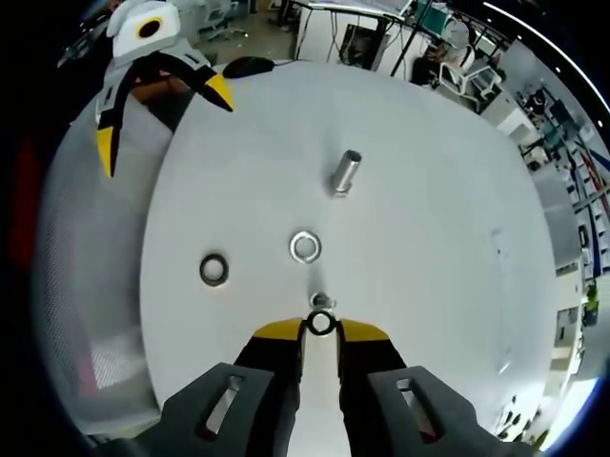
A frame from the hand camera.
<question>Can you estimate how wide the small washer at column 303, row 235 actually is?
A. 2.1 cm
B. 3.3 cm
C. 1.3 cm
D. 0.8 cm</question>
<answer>B. 3.3 cm</answer>
